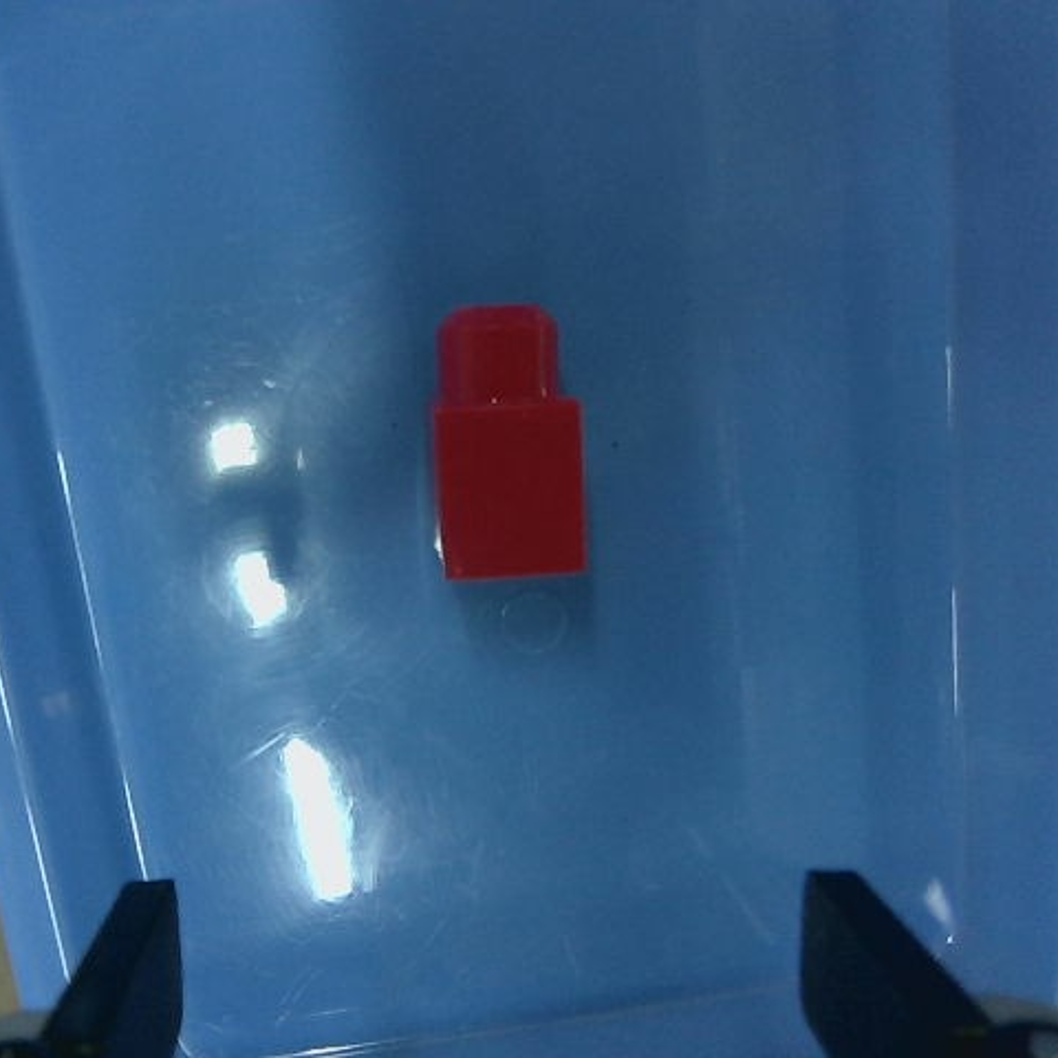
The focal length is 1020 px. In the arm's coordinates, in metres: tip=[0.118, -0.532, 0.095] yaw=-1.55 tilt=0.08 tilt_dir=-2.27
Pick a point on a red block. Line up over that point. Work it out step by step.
Red block: at (510, 472)
Where the gripper would land: (434, 700)
Gap right in the image: about 0.014 m
Gap up in the image: about 0.061 m
Image right, in the arm's axes = (cos(yaw), sin(yaw)) = (cos(-1.55), sin(-1.55)) = (0.021, -1.000)
Image up, in the arm's axes = (-sin(yaw), cos(yaw)) = (1.000, 0.021)
Move = gap right * image right + gap up * image up = 0.014 * (0.021, -1.000) + 0.061 * (1.000, 0.021) = (0.061, -0.013) m
Target = tip + move = (0.118, -0.532) + (0.061, -0.013) = (0.179, -0.545) m
Distance to move = sqrt(0.061^2 + (-0.013)^2) = 0.062 m
Lined up before the move (within 0.02 m)? 0.062 >= 0.02, so no
